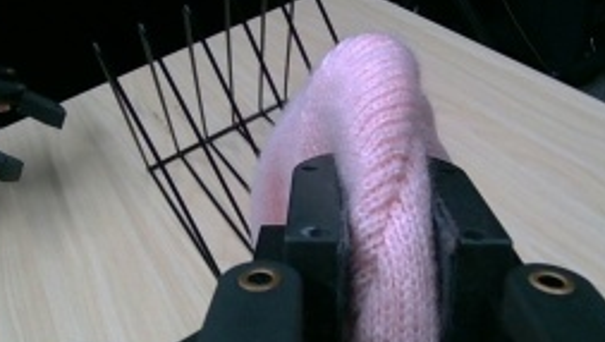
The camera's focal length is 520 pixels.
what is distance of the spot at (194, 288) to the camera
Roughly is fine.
About 40 cm

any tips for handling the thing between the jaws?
grip gently, don't snag the knit

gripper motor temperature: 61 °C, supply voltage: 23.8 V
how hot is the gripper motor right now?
the gripper motor is at 61 °C.

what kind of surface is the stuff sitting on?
it's a pale tabletop with a light wood grain.

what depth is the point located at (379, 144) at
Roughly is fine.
About 9 cm

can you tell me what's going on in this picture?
a black gripper is holding a pink knitted item over a light wood-look table, with a black wire rack behind it.

